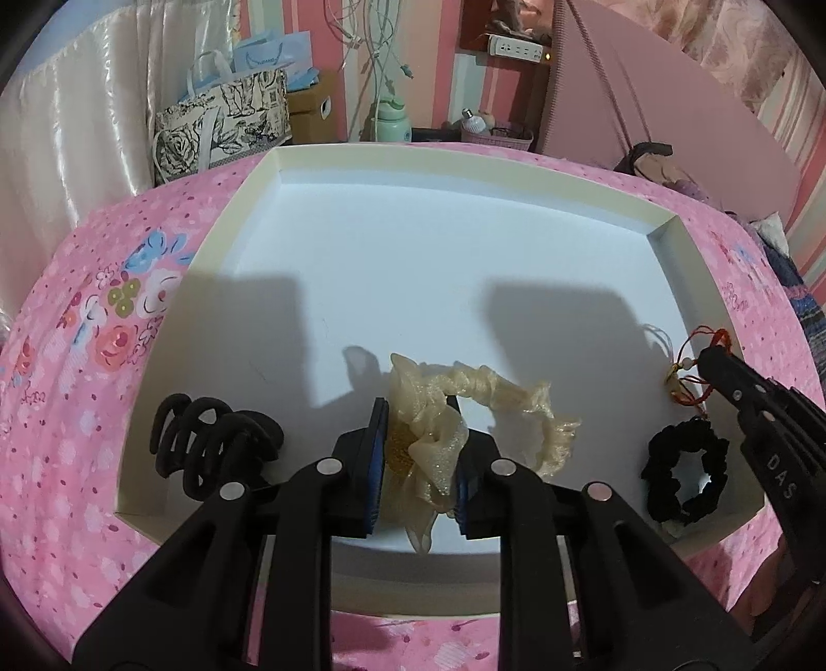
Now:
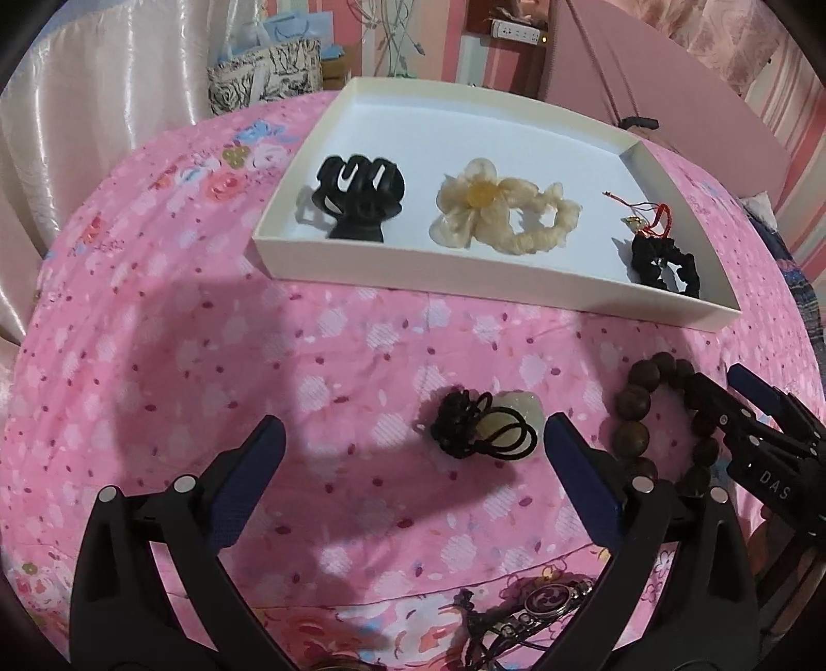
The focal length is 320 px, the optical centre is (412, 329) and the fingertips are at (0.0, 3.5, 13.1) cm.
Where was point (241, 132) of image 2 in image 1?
[131, 256]
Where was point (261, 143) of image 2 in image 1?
[155, 269]
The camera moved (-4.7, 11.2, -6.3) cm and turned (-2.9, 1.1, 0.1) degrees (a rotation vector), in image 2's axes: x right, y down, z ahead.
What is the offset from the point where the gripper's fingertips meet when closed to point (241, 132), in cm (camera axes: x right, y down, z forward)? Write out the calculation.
Same point in image 1: (131, 256)
Lens distortion: too large to triangulate
Depth by eye ≈ 20.6 cm
Right of the camera ≈ -14.7 cm
Down from the camera ≈ -16.8 cm
From the fingertips = (right, down, depth) − fingertips = (-14.7, -16.8, 20.6) − (0.0, 3.5, 13.1) = (-14.7, -20.3, 7.5) cm
Between the fingers? no
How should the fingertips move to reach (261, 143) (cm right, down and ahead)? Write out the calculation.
Same point in image 1: (155, 269)
Lens distortion: too large to triangulate
Depth by eye ≈ 21.6 cm
Right of the camera ≈ -12.8 cm
Down from the camera ≈ -15.8 cm
From the fingertips = (right, down, depth) − fingertips = (-12.8, -15.8, 21.6) − (0.0, 3.5, 13.1) = (-12.8, -19.3, 8.5) cm
Between the fingers? no
